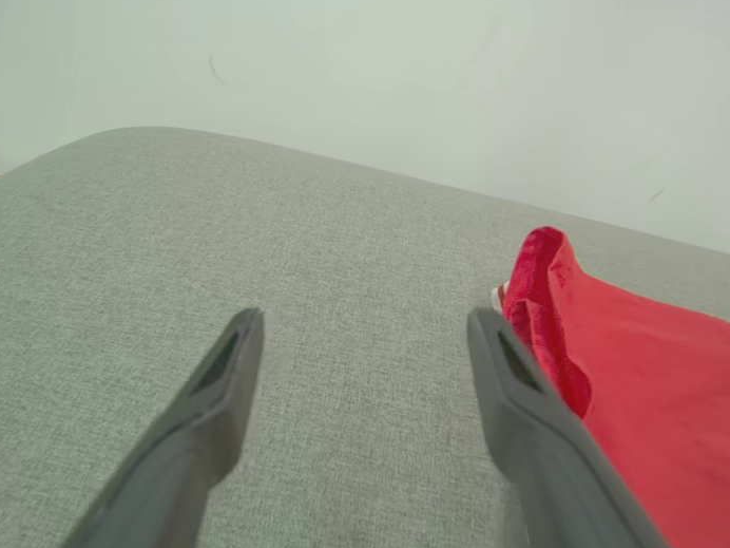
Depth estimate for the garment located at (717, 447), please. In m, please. around 0.233 metres
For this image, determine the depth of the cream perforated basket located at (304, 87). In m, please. not in the image
